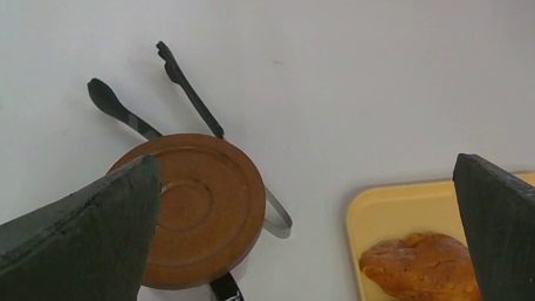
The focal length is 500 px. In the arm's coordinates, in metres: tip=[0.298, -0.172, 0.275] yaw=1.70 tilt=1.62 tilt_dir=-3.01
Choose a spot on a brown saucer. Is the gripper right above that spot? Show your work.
Brown saucer: at (212, 213)
Spot straight below the gripper: below the picture
Offset right in the picture: about -0.044 m
Offset up in the picture: about 0.079 m
Picture right, in the arm's axes = (cos(yaw), sin(yaw)) = (cos(1.70), sin(1.70)) = (-0.129, 0.992)
Picture up, in the arm's axes = (-sin(yaw), cos(yaw)) = (-0.992, -0.129)
Move = offset right * picture right + offset up * picture up = -0.044 * (-0.129, 0.992) + 0.079 * (-0.992, -0.129) = (-0.073, -0.054) m
New position = tip + move = (0.298, -0.172) + (-0.073, -0.054) = (0.225, -0.226) m
Distance to move = sqrt((-0.073)^2 + (-0.054)^2) = 0.091 m
Lined up (within 0.02 m)? 0.091 >= 0.02, so no
